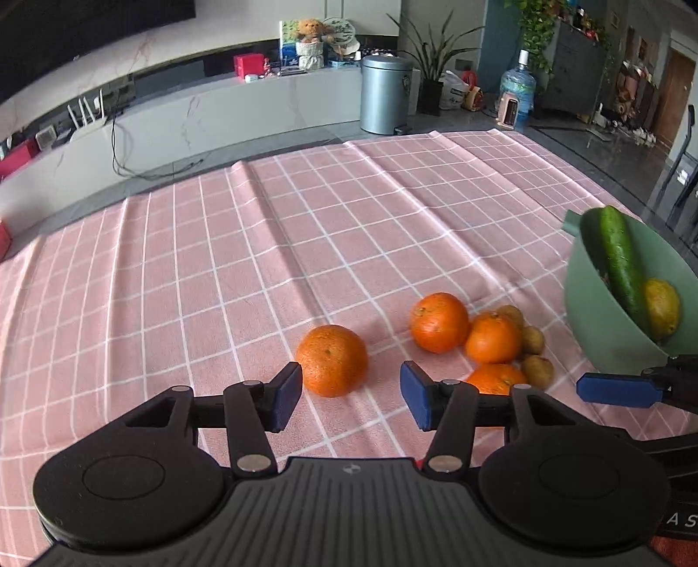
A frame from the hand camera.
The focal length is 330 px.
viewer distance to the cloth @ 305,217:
34.1 centimeters
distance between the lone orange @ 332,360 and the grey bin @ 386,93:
150.6 centimeters
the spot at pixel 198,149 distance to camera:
132.5 centimeters
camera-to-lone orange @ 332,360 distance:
19.6 centimeters
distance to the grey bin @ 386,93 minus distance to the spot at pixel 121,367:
111.8 centimeters
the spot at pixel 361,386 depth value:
21.6 centimeters
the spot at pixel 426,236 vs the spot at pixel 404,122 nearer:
the spot at pixel 426,236
